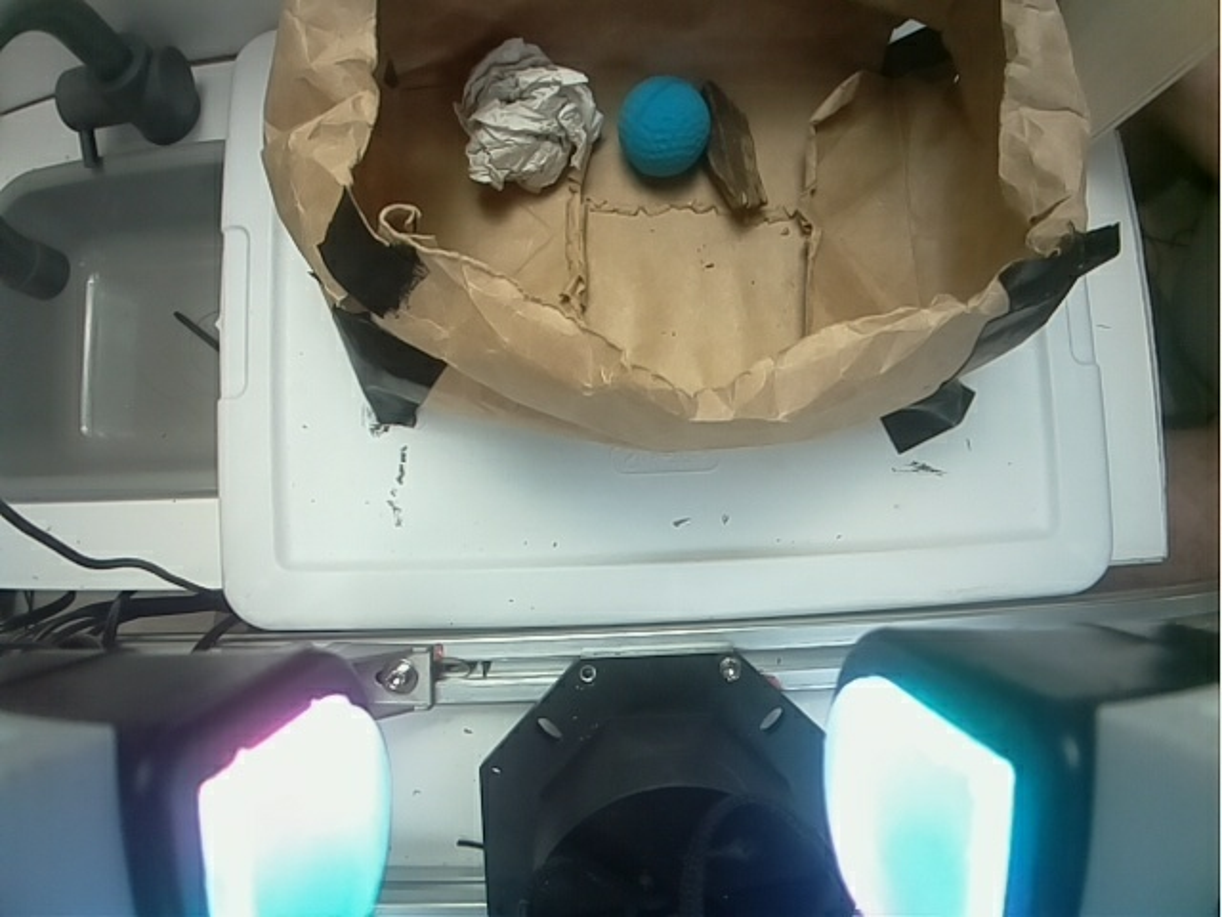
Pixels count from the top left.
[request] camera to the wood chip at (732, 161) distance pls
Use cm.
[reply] 27.9 cm
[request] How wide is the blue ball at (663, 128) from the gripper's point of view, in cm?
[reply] 4.0 cm
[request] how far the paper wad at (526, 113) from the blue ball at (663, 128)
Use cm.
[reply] 5.8 cm
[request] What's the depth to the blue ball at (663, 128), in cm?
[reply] 26.3 cm
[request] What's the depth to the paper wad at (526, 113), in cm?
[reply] 25.8 cm
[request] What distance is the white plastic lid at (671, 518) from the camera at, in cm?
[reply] 28.9 cm
